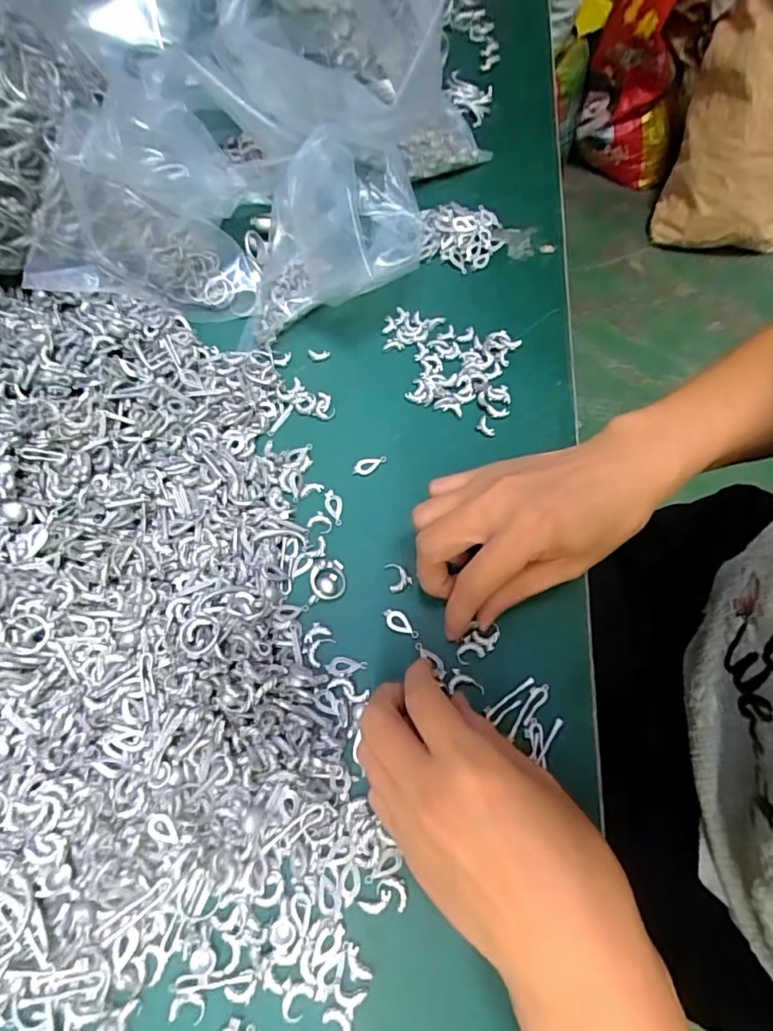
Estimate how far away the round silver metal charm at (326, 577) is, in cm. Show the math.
Edge pixels: (328, 560), (328, 601)
Physical size ≈ 2.2 cm
Apparent size = 601 - 560 = 41 px
Focal length ≈ 540 px
Distance from the camera = focal length × physical size / apparent size = 540 × 2.2 / 41 = 29.0 cm
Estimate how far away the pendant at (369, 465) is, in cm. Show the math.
Edge pixels: (354, 465), (386, 462)
Physical size ≈ 1.9 cm
Apparent size = √((386 - 354)² + (465 - 462)²) = 32 px
Distance from the camera = focal length × physical size / apparent size = 540 × 1.9 / 32 = 32.1 cm
